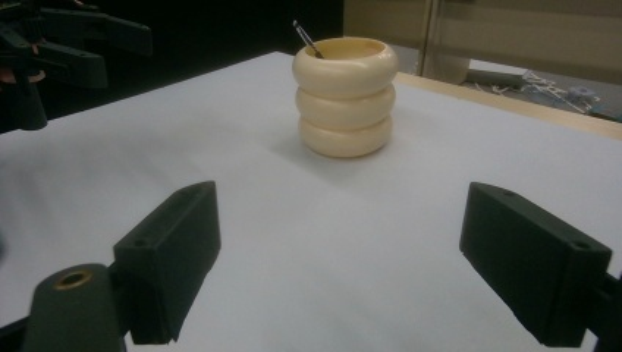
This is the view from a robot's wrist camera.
The width of the cream holder is 0.095 metres.
The cream holder appears at a camera distance of 0.283 metres.
